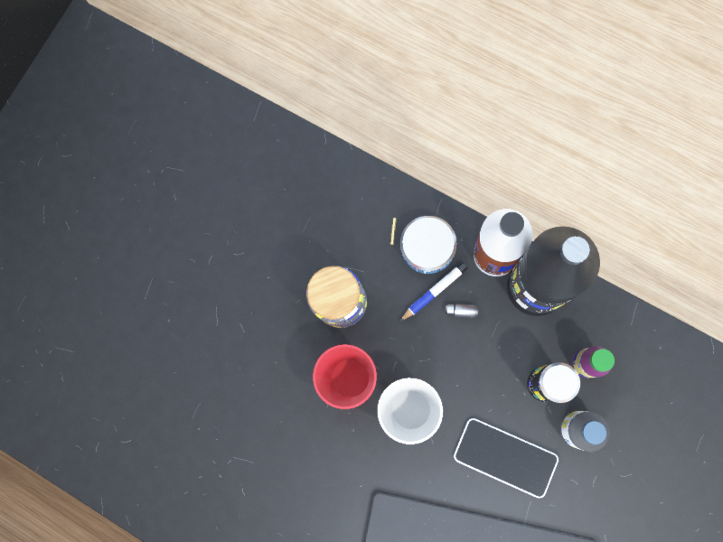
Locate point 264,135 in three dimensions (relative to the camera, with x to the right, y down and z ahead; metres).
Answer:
(-0.156, -0.217, 1.264)

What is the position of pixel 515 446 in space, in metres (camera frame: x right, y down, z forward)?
(0.226, 0.258, 1.150)

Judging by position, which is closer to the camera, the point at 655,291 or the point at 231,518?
the point at 231,518

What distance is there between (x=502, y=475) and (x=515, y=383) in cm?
13.6

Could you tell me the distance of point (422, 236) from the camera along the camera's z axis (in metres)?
1.183

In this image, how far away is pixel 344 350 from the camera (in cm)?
113.4

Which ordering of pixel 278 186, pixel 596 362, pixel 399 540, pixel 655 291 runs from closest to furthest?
pixel 596 362, pixel 399 540, pixel 278 186, pixel 655 291

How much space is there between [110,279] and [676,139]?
4.701 feet

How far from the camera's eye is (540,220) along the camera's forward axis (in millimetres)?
1962

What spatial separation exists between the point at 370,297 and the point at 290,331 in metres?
0.133

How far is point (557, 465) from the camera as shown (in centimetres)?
115.0

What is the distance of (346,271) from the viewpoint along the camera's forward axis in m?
1.095

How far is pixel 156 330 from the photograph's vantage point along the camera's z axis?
4.024 ft

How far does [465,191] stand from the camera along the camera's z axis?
198.8 centimetres

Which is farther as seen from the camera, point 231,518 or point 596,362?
point 231,518

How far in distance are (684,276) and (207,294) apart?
1.236 metres

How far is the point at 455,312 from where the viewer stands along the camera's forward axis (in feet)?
3.862
